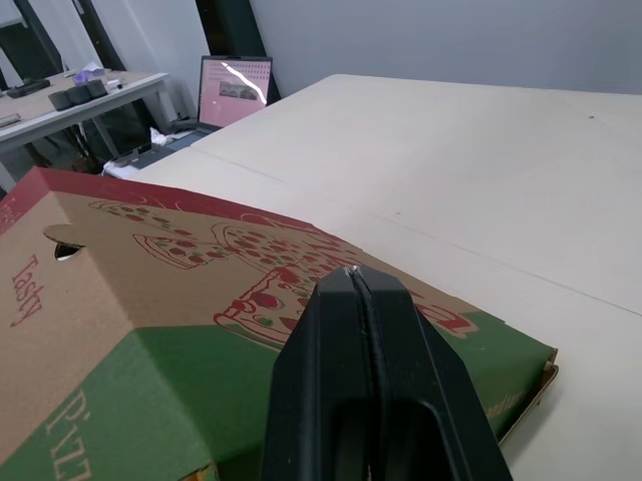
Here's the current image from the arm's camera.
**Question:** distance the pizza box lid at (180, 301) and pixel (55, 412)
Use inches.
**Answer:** 1.4

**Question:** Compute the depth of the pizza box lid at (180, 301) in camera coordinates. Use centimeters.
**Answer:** 10.7

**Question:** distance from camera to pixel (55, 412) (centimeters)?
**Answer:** 8.6

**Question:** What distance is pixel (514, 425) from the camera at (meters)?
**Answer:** 0.223

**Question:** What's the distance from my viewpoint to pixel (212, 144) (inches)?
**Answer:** 29.0

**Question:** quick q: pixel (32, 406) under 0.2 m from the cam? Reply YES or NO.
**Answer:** YES

